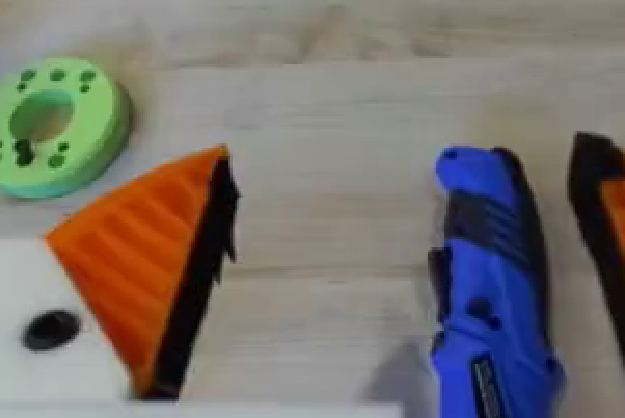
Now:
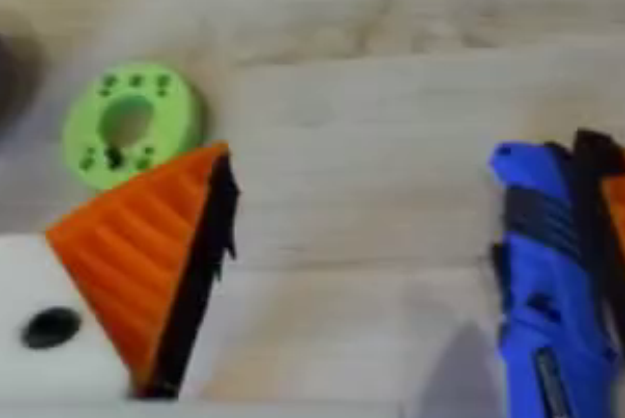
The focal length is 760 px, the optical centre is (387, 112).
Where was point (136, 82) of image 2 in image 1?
[57, 77]
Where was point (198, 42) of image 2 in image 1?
[130, 41]
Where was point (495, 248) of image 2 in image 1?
[434, 254]
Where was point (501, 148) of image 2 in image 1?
[448, 152]
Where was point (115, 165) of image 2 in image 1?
[25, 161]
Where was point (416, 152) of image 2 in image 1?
[356, 160]
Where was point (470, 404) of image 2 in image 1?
out of view
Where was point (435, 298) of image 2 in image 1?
[368, 313]
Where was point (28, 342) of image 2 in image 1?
on the gripper
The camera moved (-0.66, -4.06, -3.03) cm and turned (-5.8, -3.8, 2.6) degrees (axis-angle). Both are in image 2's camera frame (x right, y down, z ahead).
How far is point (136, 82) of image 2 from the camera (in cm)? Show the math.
In image 1: (57, 77)
Lens distortion: small
Without the rotation = (57, 77) rotated by (5.8, 3.8, -2.6) degrees = (110, 15)
Shift in y = 15 - 82 = -67 px
Pixels from centre = 15 - 112 = -97 px
Depth = (focal length * move down - pixels from centre * move ahead) / shift = (760 * (-4.06) - (-97) * (-3.03)) / (-67) = (-3085.6 - 293.91) / (-67) = -3379.51 / (-67) = 50.4 cm
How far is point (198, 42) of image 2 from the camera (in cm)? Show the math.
In image 1: (130, 41)
Lens distortion: small
Without the rotation = (130, 41) rotated by (5.8, 3.8, -2.6) degrees = (177, -25)
Shift in y = -25 - 42 = -67 px
Pixels from centre = -25 - 112 = -137 px
Depth = (focal length * move down - pixels from centre * move ahead) / shift = (760 * (-4.06) - (-137) * (-3.03)) / (-67) = (-3085.6 - 415.11) / (-67) = -3500.71 / (-67) = 52.2 cm
